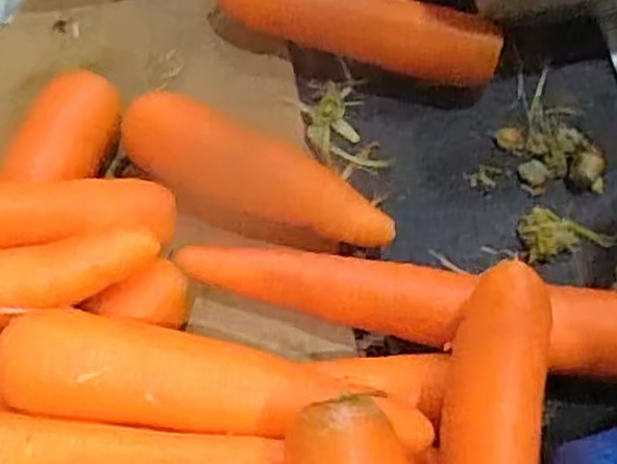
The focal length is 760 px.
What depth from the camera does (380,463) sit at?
23.9 centimetres

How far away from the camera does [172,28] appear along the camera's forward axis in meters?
0.392

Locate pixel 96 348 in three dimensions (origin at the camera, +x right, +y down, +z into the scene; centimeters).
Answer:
(-7.8, 4.3, 28.2)

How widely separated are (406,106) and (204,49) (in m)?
0.107

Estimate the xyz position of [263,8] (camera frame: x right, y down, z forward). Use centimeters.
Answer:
(-2.3, -11.2, 37.7)

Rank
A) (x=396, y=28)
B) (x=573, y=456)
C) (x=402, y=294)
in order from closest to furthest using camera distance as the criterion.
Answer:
(x=573, y=456) → (x=402, y=294) → (x=396, y=28)

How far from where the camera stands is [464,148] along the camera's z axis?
378mm

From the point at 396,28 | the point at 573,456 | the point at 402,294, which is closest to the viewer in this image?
the point at 573,456

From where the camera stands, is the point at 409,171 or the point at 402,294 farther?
the point at 409,171

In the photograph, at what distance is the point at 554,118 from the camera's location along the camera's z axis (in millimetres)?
378

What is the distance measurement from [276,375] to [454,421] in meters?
0.069

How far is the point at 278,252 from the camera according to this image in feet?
1.118

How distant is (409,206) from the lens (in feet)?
1.218

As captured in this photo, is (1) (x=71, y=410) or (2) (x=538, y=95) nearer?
(1) (x=71, y=410)

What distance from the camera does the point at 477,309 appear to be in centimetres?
29.8

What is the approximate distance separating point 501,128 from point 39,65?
0.236m

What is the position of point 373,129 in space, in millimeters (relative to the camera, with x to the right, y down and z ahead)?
(33, -51, 382)

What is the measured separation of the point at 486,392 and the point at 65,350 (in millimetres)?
155

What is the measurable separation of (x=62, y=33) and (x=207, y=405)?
0.221 meters

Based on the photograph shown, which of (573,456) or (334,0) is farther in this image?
(334,0)

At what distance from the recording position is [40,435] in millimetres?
271

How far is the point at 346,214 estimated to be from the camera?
345mm

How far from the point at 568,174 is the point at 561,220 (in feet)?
0.090
